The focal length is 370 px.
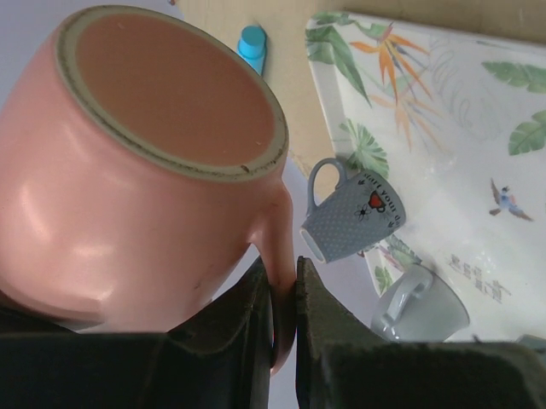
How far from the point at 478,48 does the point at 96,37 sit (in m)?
0.175

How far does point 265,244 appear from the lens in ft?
0.321

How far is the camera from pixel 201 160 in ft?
0.257

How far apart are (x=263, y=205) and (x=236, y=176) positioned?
0.52 inches

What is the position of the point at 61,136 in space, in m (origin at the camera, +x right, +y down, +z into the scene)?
(-0.040, -0.013, 0.073)

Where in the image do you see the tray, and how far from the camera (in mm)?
(536,170), 185 mm

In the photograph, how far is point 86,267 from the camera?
8.6 centimetres

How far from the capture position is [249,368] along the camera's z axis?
0.273 ft

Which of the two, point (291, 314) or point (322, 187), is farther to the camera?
point (322, 187)

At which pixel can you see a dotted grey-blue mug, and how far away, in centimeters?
(354,217), 33.2 centimeters

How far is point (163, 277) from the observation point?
0.287 ft

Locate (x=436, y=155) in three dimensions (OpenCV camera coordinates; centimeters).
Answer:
(11.7, -3.5, 25.2)

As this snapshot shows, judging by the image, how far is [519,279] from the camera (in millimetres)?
250

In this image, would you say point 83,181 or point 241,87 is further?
point 241,87

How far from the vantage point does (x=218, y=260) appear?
93mm

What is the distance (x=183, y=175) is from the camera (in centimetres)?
7.5

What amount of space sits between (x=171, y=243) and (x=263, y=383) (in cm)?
5.6

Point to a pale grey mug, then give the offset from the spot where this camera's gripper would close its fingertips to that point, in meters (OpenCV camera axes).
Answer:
(416,302), offset (0.135, 0.070, 0.198)

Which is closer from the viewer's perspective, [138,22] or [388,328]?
[138,22]

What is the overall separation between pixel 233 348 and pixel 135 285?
0.108ft
